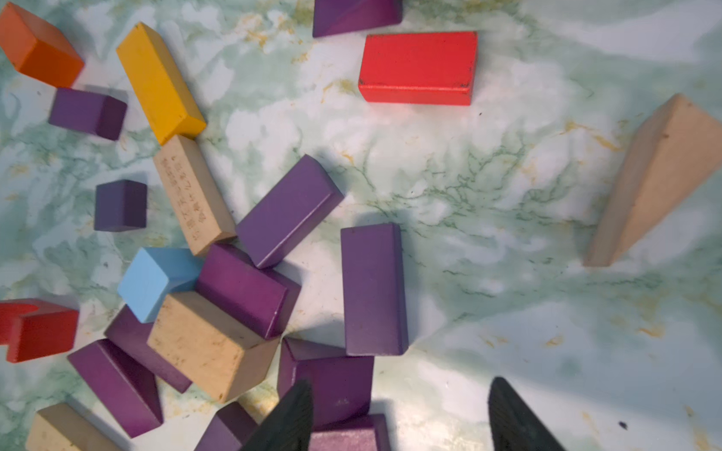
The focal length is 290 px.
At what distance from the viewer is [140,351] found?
0.618ft

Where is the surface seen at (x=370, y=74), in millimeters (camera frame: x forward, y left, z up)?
(158, -6, 77)

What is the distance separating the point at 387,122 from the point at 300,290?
10.5 cm

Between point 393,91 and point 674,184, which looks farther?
point 393,91

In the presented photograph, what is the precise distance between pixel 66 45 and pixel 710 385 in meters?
0.458

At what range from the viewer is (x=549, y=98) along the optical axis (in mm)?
137

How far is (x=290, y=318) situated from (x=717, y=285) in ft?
0.668

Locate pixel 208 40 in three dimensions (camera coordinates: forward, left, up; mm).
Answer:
(225, 108, 125)

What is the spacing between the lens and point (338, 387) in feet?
0.471

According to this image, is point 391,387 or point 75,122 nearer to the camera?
point 391,387

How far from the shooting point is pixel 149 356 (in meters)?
0.188

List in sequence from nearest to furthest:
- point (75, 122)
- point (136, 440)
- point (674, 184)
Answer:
point (674, 184) → point (136, 440) → point (75, 122)

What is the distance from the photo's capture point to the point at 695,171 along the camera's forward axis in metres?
0.090

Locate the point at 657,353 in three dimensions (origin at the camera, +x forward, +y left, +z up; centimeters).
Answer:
(10.9, -12.7, -5.1)

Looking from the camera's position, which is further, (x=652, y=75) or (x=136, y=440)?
(x=136, y=440)

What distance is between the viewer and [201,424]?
186mm

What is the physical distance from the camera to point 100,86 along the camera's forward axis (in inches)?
10.21

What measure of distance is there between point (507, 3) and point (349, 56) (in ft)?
0.304

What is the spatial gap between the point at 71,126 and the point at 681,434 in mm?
399

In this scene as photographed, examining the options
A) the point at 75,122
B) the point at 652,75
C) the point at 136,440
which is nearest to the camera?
the point at 652,75

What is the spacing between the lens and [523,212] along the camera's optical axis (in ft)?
0.442

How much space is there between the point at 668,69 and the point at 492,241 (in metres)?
0.110

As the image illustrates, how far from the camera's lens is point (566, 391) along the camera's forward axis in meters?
0.119
